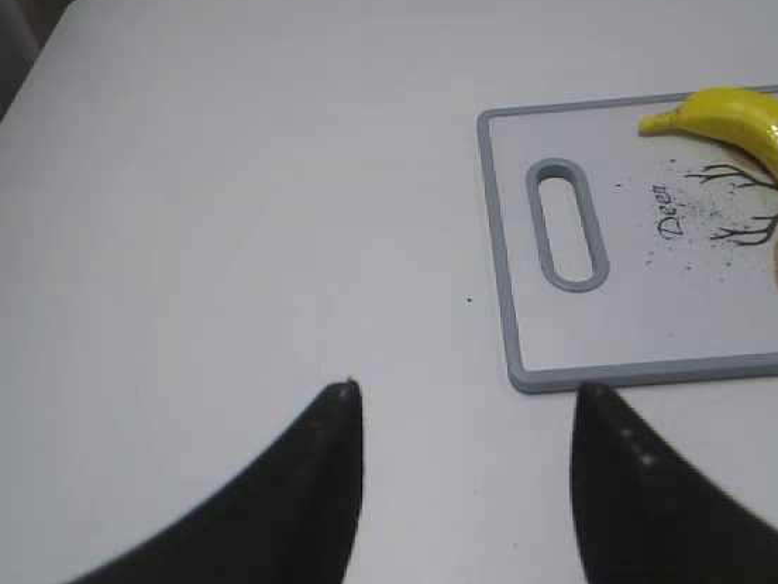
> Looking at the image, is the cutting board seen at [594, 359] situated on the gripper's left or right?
Right
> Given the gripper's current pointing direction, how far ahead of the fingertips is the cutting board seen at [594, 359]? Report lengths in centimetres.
23.2 centimetres
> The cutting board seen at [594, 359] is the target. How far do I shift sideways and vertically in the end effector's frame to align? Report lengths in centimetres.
7.2 centimetres right; 11.4 centimetres down
